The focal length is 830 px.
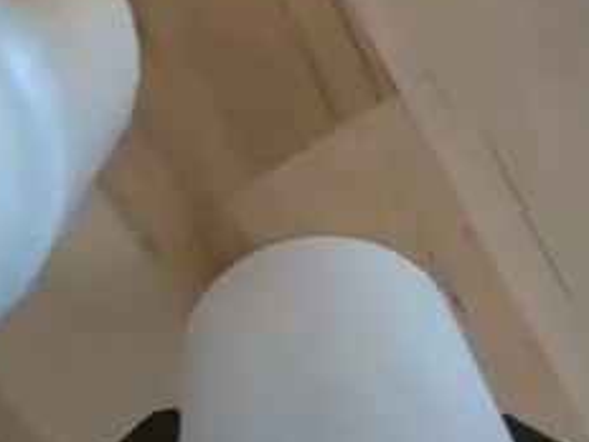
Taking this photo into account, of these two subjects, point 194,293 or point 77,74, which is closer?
point 77,74

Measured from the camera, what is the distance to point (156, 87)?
119mm

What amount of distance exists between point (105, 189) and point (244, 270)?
0.025 m

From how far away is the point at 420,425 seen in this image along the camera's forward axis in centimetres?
8.1

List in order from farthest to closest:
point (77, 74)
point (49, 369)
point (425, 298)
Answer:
1. point (49, 369)
2. point (425, 298)
3. point (77, 74)

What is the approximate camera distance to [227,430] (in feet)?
0.278

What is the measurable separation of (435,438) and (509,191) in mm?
58

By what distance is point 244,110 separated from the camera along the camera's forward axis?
121 millimetres

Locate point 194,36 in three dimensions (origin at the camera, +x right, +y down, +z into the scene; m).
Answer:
(-0.014, -0.025, 0.117)

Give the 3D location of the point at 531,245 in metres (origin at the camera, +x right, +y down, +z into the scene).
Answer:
(0.037, 0.004, 0.131)

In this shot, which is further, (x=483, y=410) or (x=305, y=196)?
(x=305, y=196)

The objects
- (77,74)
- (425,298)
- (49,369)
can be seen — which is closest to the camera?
(77,74)

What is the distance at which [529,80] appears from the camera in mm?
122

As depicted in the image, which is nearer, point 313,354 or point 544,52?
point 313,354

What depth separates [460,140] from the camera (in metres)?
0.125

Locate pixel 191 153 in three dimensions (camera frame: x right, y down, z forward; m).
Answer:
(-0.015, -0.010, 0.123)

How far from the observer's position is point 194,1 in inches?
4.55

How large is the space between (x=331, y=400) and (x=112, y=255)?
0.056 metres

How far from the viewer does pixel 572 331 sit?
138mm

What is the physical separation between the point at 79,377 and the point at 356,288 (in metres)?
0.054

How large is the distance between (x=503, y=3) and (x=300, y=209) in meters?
0.041

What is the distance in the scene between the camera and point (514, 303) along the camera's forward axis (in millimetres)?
135

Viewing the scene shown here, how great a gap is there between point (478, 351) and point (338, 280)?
1.54 inches
